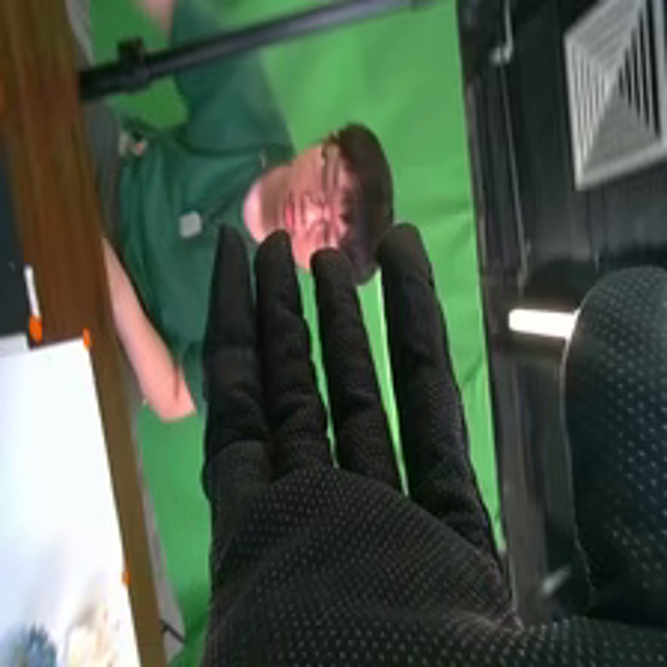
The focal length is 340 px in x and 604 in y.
**Is the spot at pixel (120, 52) or the spot at pixel (117, 614) the nearer one? Use a full sentence.**
Looking at the spot at pixel (120, 52) and the spot at pixel (117, 614), the camera sits closer to the spot at pixel (117, 614).

**What distance separates the spot at pixel (37, 120) from the camera in meters? A rough figure will do. Use a full sentence.**
Seen from the camera, the spot at pixel (37, 120) lies at a depth of 0.3 m.

**Let me know the depth of the spot at pixel (591, 174). [meters] A rough figure will do. Use a full sentence.**
The camera is separated from the spot at pixel (591, 174) by 1.7 m.

**Is it the spot at pixel (427, 141) or the spot at pixel (549, 585) that's farther from the camera? Use a full sentence.**
Of the spot at pixel (427, 141) and the spot at pixel (549, 585), the one farther from the camera is the spot at pixel (549, 585).

